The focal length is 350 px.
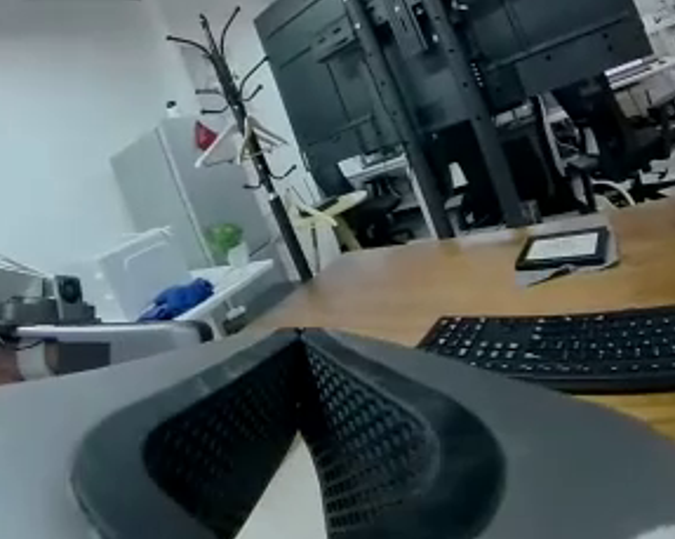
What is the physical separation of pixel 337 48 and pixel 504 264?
0.79 meters

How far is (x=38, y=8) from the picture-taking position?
53.74 inches

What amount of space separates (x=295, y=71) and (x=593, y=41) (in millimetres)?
980

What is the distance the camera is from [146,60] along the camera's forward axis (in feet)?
6.42

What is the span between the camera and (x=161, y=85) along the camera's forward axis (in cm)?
203.9

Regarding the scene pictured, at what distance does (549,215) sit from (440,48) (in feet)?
3.88

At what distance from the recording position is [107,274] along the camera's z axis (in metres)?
1.01

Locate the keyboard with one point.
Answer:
[626,344]

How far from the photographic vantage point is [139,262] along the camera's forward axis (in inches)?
43.72

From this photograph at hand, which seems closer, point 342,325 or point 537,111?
point 342,325

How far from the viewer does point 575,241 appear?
58.8cm

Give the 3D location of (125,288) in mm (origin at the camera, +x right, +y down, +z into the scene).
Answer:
(-673, 89, 1056)

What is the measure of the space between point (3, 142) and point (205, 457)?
222.6cm

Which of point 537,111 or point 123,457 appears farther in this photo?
point 537,111

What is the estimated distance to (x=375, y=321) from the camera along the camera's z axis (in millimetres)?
684

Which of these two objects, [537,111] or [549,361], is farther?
[537,111]

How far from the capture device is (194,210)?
1.63 m

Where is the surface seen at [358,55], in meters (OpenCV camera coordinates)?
(0.078, -0.670, 0.986)
